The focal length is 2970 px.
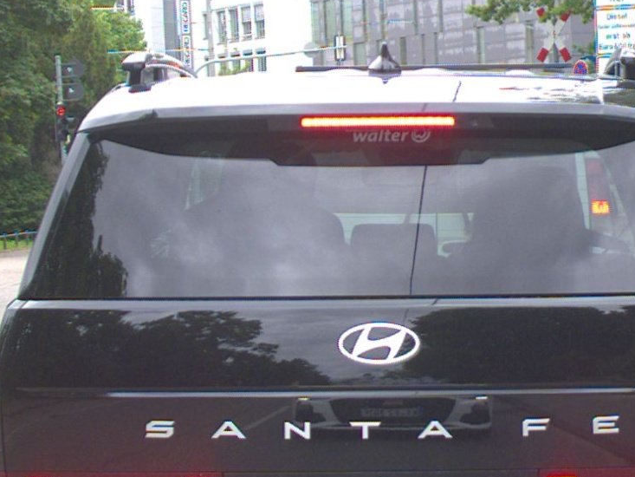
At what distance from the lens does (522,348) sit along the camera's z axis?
6.05m

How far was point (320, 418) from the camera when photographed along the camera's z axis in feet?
18.9

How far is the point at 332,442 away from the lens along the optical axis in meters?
6.13

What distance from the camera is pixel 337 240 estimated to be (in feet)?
26.3

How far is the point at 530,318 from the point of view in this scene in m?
6.00

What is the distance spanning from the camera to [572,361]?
601 centimetres

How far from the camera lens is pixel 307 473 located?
6.09m

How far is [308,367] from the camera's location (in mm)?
6036

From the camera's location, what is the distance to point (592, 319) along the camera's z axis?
20.0ft
